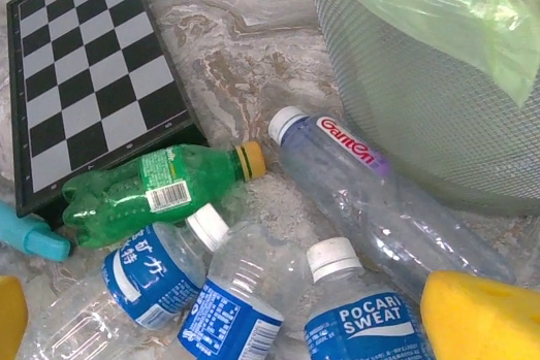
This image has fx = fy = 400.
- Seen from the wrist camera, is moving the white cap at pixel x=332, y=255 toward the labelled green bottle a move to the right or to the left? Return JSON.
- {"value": "left"}
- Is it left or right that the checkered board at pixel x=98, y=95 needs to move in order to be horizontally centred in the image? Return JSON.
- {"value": "right"}
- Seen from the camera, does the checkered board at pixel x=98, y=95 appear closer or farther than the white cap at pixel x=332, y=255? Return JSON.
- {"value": "farther"}
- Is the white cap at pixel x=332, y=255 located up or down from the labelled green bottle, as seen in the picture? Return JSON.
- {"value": "down"}
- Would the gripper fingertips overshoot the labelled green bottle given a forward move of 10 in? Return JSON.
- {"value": true}
